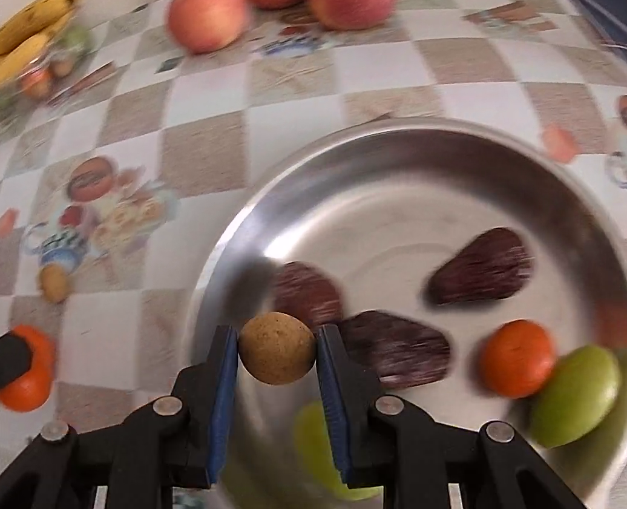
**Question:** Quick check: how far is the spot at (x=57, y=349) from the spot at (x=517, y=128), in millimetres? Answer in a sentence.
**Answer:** Between the spot at (x=57, y=349) and the spot at (x=517, y=128), the distance is 338 mm.

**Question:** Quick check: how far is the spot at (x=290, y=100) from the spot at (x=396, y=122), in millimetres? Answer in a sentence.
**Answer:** Between the spot at (x=290, y=100) and the spot at (x=396, y=122), the distance is 87 mm.

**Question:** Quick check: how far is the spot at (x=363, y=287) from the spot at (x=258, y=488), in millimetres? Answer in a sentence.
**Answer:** Between the spot at (x=363, y=287) and the spot at (x=258, y=488), the distance is 113 mm.

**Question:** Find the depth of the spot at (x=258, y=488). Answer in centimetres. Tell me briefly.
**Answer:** The spot at (x=258, y=488) sits 14.5 cm from the camera.

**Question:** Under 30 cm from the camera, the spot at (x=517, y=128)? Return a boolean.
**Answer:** True

